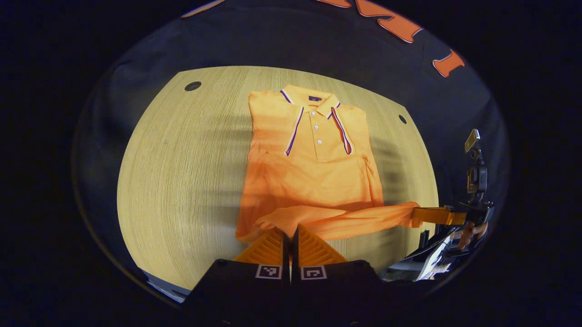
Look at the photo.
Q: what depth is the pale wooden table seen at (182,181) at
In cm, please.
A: The pale wooden table seen at (182,181) sits about 23.6 centimeters away.
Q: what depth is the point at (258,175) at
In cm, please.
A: The point at (258,175) sits about 27.5 centimeters away.
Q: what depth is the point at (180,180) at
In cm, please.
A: The point at (180,180) sits about 23.6 centimeters away.
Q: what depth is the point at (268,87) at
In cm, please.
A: The point at (268,87) sits about 38.0 centimeters away.
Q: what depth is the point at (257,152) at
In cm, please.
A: The point at (257,152) sits about 29.5 centimeters away.
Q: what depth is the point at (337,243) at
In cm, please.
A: The point at (337,243) sits about 25.0 centimeters away.
